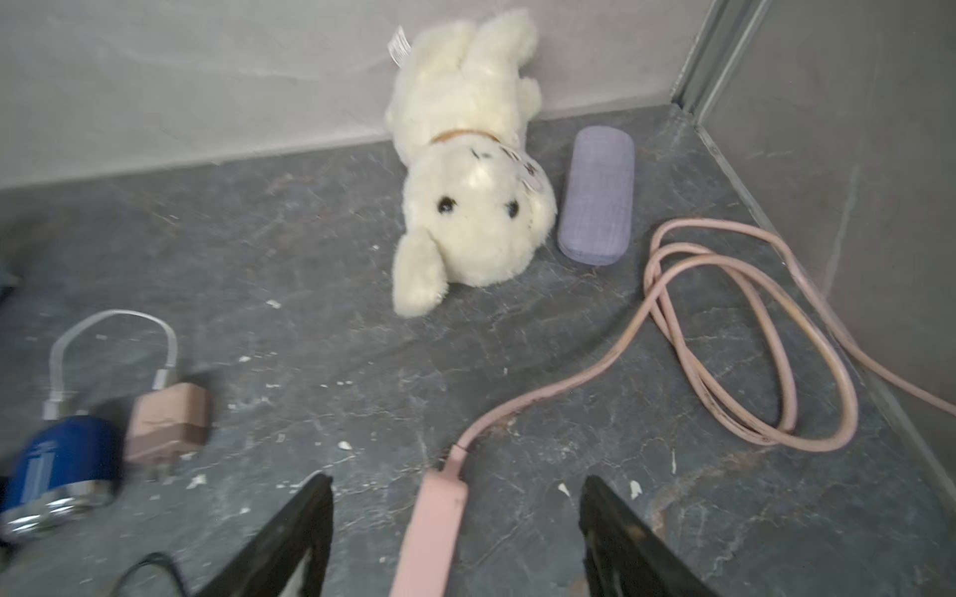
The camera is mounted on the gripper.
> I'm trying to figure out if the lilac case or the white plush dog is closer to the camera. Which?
white plush dog
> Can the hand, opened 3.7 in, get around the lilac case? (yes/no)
yes
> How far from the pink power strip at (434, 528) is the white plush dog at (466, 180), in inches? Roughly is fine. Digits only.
8
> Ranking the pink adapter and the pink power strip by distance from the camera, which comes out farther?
pink adapter
